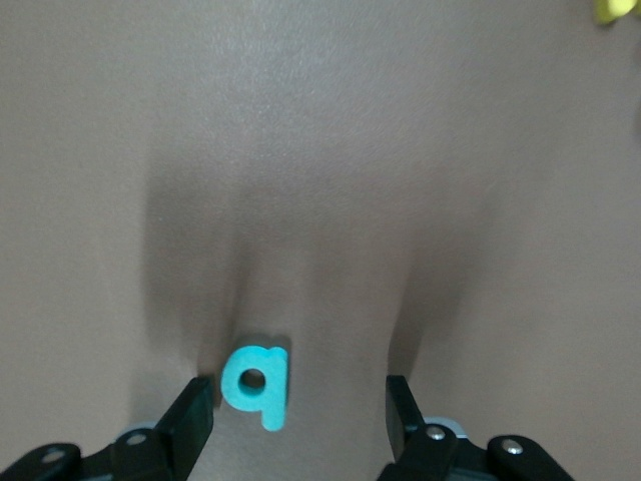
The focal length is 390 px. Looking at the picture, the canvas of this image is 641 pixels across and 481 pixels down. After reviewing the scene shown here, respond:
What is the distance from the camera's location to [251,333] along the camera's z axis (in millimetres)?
151

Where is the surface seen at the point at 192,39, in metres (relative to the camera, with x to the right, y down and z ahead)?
(-0.045, -0.071, 0.133)

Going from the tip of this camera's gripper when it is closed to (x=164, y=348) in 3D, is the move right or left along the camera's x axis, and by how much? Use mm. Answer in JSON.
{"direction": "left", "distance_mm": 51}

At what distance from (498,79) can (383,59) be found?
0.043m

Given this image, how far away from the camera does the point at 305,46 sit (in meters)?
0.135

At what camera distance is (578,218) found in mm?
151

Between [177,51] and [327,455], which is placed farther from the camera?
[327,455]

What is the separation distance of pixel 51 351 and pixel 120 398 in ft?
0.103

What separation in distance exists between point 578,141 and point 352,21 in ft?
0.314

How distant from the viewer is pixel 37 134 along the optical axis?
0.443 feet

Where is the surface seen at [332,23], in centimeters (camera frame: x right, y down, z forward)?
(0.3, -7.7, 13.5)

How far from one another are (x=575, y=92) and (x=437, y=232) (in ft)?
0.238

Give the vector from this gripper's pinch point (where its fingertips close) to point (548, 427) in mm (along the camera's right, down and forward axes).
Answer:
(107, 16, 0)

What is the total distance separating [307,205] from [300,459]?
10.5 centimetres

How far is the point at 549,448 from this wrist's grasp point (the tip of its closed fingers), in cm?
11.1

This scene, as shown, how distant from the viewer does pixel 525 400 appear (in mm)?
162

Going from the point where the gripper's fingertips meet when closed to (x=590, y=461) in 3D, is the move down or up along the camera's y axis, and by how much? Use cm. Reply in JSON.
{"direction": "down", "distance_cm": 3.2}

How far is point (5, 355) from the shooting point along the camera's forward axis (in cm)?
14.6

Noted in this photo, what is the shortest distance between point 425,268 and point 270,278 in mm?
59

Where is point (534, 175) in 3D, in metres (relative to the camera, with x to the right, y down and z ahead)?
(0.080, -0.026, 0.147)

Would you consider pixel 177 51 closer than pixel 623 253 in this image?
Yes

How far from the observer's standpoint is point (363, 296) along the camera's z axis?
5.93 inches

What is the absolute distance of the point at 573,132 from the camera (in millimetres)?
145

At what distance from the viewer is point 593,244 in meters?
0.153
